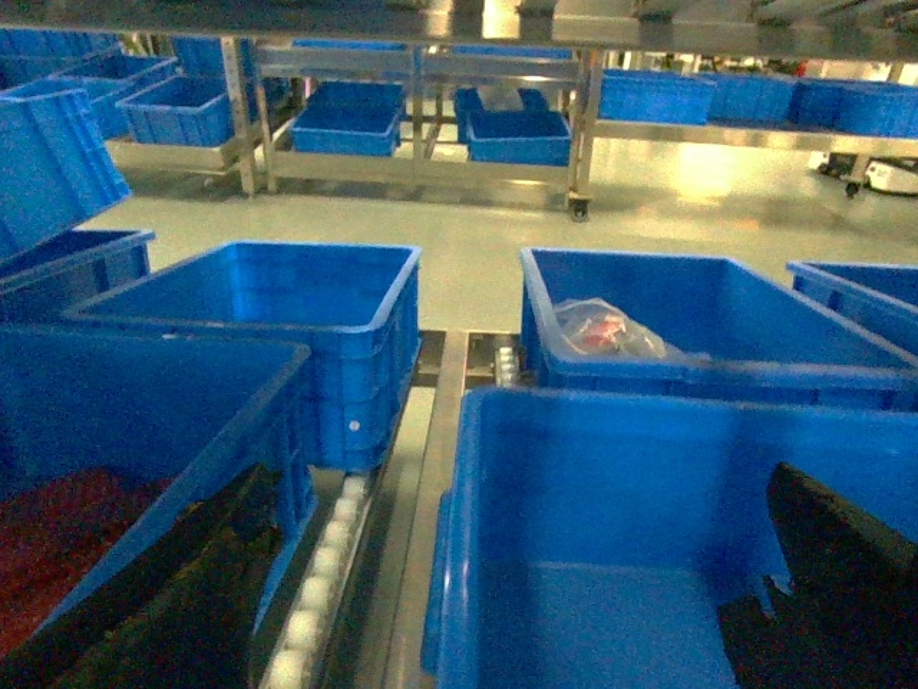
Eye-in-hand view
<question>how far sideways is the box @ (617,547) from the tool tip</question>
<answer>right: 11.2 cm</answer>
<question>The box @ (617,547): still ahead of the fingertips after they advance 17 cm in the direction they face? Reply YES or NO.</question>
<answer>YES</answer>
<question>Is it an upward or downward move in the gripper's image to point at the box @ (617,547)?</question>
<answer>down</answer>
